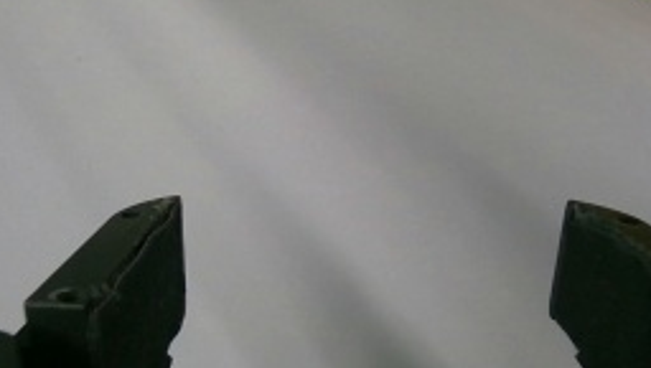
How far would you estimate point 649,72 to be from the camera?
0.631 ft

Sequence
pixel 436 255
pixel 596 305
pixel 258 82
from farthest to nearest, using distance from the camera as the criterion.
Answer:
pixel 258 82, pixel 436 255, pixel 596 305

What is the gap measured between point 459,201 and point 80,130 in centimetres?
15.1

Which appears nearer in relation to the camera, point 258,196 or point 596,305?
point 596,305

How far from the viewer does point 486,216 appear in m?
0.17

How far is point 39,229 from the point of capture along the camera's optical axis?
0.20 meters

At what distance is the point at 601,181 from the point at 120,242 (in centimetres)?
15.1

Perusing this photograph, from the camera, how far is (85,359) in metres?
0.07

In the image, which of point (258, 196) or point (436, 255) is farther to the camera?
point (258, 196)

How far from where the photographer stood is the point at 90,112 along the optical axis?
0.740 feet

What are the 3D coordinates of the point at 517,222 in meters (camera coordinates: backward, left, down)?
(-0.173, -0.060, 0.012)

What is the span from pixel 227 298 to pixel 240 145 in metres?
0.06

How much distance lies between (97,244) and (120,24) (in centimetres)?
19.9

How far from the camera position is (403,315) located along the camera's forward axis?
0.16 meters

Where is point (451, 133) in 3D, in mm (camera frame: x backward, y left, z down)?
(-193, -44, -18)

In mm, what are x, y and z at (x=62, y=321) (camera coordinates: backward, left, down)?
(-65, 31, 16)

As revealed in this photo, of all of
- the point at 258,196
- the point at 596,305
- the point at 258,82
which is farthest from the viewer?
the point at 258,82

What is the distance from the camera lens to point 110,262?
0.246 ft

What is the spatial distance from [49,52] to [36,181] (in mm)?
71

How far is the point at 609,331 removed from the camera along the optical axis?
0.09 metres

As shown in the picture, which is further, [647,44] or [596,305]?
[647,44]

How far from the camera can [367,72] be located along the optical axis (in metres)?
0.21

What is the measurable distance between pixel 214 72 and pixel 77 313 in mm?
173
